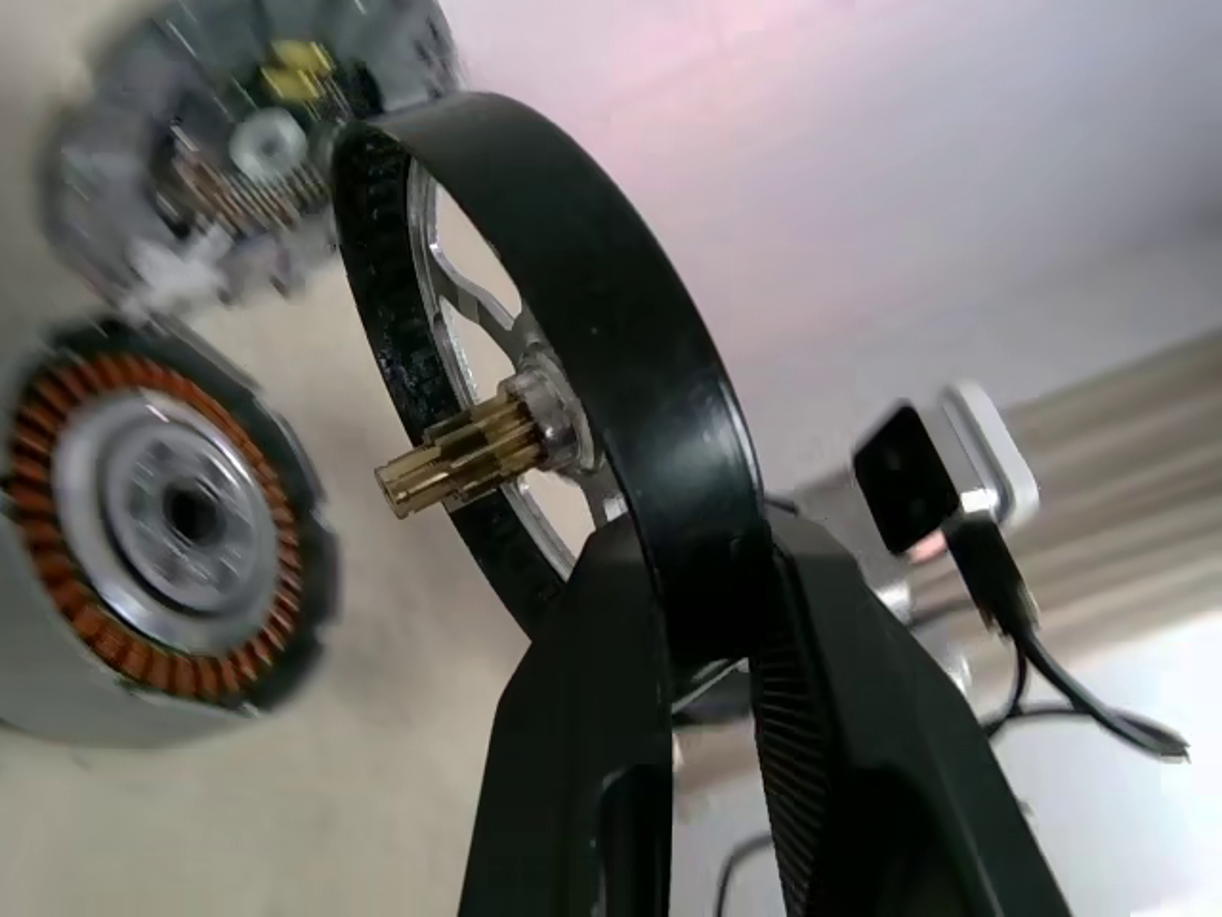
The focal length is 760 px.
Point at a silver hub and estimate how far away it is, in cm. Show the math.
Location: (167, 524)
Edge pixels: (99, 402), (238, 644)
Apparent span = sqrt((238 - 99)**2 + (644 - 402)**2) = 279 px
True span ~ 5.7 cm
Depth = focal length * true span / apparent span = 760 * 5.7 / 279 = 15.5 cm
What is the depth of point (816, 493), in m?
0.31
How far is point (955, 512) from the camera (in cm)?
24.4
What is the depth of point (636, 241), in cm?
8.1
